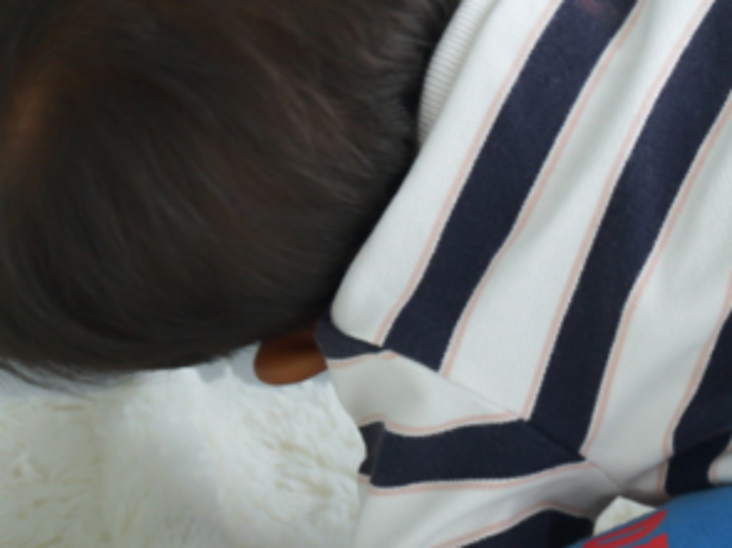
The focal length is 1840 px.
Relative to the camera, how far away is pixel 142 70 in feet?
1.75

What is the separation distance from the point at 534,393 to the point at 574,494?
0.06m

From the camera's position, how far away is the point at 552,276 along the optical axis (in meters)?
0.54

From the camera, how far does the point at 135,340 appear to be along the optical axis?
58cm

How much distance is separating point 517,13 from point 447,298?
89 millimetres

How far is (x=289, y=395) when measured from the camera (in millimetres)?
898

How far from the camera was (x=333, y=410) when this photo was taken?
0.89m

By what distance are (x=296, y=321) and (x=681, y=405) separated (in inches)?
5.0

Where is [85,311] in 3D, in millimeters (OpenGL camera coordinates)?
(-85, -11, -565)

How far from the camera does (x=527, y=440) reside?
0.57 m

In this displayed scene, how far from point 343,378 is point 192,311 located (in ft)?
0.19

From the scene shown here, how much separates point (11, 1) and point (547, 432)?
0.69 feet

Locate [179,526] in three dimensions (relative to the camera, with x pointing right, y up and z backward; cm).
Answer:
(-7, -10, -72)

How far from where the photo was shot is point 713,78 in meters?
0.55

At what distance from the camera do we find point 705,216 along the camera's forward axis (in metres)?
0.53

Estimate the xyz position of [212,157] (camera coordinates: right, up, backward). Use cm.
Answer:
(-4, 3, -54)

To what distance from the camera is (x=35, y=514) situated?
79 centimetres
